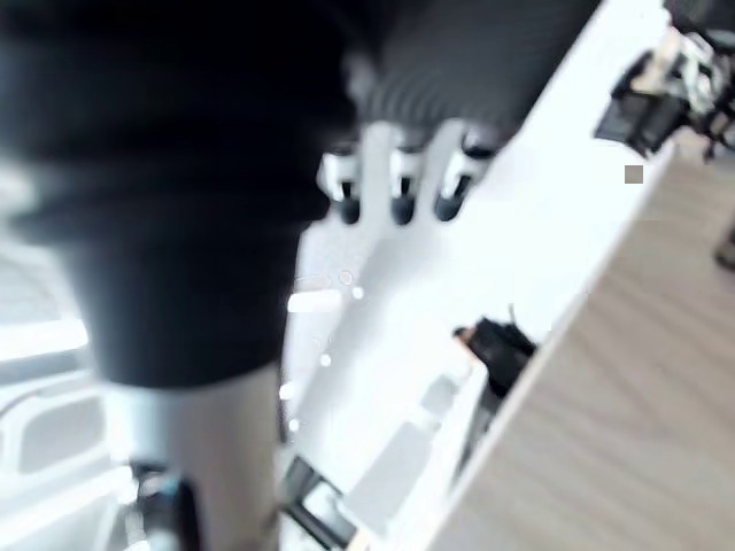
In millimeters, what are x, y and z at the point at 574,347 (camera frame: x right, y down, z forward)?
(145, 40, 231)

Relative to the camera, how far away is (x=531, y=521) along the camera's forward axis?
0.736 feet

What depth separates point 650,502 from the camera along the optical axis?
0.667 feet

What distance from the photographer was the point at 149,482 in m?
0.102

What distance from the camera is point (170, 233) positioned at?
0.083 m

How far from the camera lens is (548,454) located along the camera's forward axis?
22.7 centimetres

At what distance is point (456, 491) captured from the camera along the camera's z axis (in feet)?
0.820

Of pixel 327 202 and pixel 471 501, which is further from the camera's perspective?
pixel 471 501

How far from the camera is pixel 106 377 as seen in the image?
103 millimetres

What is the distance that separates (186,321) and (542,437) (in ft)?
0.768

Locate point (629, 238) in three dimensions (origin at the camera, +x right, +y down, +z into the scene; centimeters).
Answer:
(18.2, -3.4, 23.2)

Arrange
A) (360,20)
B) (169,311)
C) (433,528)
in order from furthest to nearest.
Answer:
(433,528) → (169,311) → (360,20)

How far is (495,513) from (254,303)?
0.747 ft

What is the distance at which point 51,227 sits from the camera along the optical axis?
0.268 ft

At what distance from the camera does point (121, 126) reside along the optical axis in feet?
0.186

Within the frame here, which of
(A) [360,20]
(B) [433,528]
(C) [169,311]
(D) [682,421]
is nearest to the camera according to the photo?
(A) [360,20]

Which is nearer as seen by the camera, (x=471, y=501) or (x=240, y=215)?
(x=240, y=215)

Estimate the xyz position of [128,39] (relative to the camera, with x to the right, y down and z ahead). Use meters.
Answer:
(-0.033, -0.035, 0.049)

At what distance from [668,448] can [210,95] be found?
0.287 meters

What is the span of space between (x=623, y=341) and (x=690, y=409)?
0.051m

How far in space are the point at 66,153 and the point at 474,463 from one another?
27.7 centimetres
